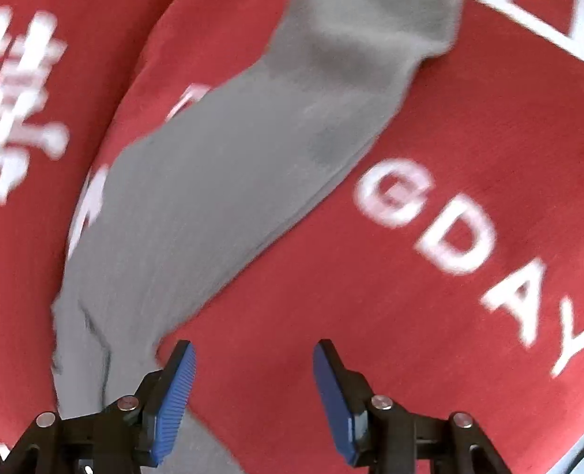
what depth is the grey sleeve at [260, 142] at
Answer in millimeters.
I'd estimate 160 mm.
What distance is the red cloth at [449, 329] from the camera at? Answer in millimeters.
Estimated at 109 mm.
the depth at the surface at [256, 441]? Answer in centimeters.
13.7 cm from the camera.
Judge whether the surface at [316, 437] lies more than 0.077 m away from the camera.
yep
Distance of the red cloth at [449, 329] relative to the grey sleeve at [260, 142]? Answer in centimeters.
Somewhere around 13.7 cm.
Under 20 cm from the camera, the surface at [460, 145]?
yep
